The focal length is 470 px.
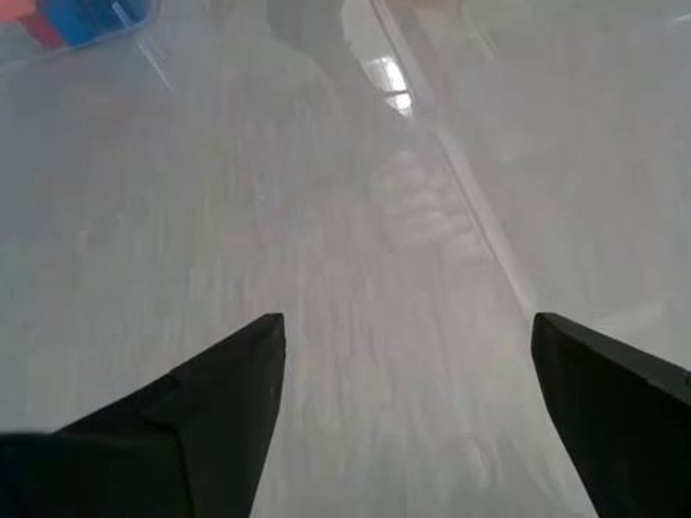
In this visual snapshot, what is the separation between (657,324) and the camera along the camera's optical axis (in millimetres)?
178

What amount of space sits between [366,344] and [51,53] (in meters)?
0.367

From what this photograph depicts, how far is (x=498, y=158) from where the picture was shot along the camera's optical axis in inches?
9.21

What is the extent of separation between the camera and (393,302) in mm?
208

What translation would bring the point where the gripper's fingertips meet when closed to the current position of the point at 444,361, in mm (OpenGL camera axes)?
(26, -24, -81)

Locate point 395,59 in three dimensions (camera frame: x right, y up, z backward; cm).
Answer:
(3.1, 12.4, -29.0)

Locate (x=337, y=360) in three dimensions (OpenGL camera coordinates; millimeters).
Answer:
(-3, -43, -200)

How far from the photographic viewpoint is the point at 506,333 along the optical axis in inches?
7.47

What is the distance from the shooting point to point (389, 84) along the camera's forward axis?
0.280m

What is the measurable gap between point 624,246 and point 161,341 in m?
0.213

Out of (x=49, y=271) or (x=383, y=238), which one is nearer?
(x=383, y=238)

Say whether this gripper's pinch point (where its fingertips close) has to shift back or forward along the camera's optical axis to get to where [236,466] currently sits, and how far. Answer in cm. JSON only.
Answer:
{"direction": "back", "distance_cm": 3.0}

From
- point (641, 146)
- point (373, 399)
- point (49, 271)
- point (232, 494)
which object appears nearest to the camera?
point (232, 494)

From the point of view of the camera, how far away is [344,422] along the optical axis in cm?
18.7

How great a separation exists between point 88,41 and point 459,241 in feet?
1.127

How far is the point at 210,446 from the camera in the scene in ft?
0.226

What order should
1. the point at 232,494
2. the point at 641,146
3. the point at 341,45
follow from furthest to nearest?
the point at 341,45
the point at 641,146
the point at 232,494

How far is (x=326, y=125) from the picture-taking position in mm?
274

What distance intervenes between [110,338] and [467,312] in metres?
0.172

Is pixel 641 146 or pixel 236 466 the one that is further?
pixel 641 146

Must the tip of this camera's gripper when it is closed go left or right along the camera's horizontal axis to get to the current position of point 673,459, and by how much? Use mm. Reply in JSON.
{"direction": "right", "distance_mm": 31}

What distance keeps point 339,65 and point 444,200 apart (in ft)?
0.425

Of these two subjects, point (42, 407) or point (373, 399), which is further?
point (42, 407)

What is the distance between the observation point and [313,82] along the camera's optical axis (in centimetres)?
29.6

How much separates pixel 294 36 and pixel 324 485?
0.284 m

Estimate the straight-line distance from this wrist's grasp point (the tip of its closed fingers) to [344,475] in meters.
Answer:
0.094

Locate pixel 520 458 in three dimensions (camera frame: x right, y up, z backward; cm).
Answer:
(6.3, -7.2, -16.6)
